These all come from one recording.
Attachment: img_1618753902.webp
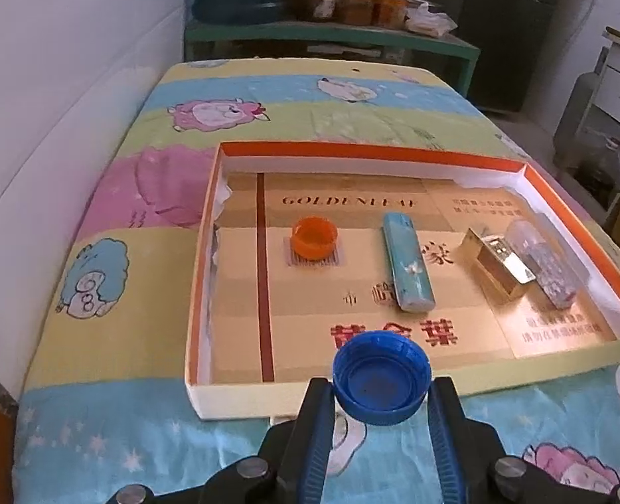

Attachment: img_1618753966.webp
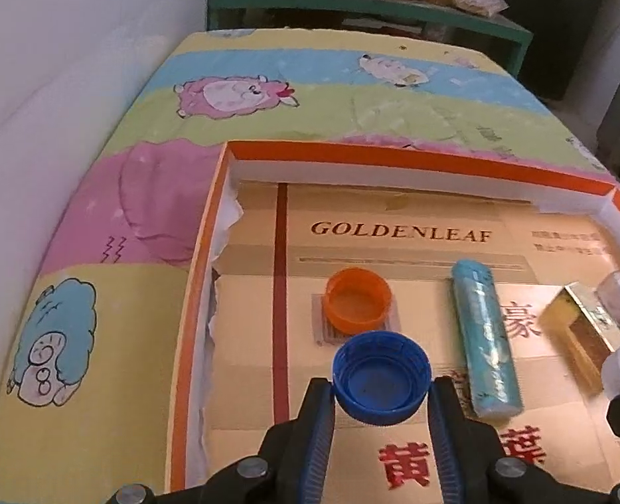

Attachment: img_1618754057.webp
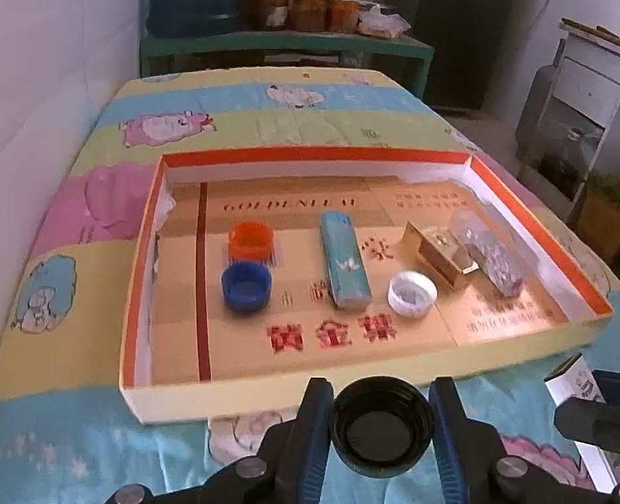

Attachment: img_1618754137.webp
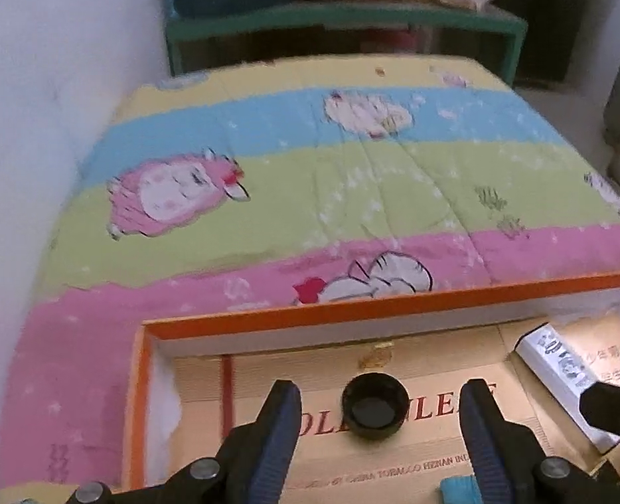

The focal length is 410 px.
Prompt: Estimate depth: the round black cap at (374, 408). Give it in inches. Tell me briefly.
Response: About 6.9 in from the camera.

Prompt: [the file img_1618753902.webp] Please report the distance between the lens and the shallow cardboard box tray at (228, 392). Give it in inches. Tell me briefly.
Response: 6.6 in from the camera.

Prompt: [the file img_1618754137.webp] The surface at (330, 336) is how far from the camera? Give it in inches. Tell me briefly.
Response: Looks like 7.9 in.

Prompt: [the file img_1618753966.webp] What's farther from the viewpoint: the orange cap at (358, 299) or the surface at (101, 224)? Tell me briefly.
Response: That's the surface at (101, 224).

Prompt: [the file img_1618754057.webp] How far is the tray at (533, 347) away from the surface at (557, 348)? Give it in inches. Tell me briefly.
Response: Somewhere around 1.1 in.

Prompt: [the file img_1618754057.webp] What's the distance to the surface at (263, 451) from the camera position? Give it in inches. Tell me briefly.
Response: It's roughly 3.5 in from the lens.

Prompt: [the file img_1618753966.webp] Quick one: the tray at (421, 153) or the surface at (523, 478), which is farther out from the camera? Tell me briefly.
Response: It's the tray at (421, 153).

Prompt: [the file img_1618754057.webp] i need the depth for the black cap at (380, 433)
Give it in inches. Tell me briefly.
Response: It's 4.4 in away.

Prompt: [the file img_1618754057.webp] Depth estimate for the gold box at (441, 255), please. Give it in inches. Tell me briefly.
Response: Roughly 10.7 in from the viewpoint.

